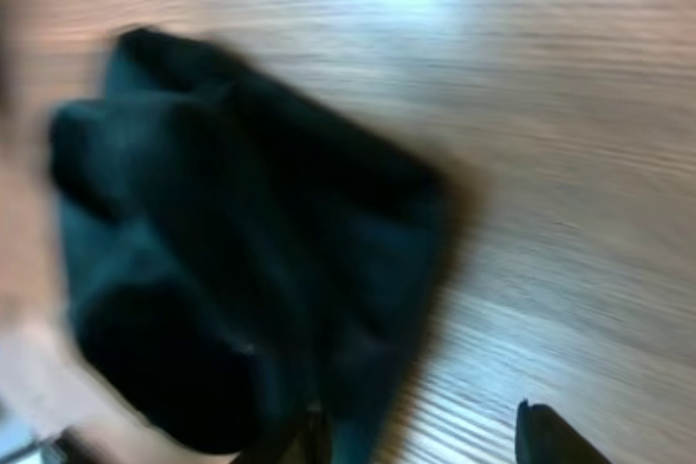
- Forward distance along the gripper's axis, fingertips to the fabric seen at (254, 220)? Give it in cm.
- 11.0cm.
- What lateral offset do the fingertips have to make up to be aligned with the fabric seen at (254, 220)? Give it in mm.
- It's 62mm to the left.
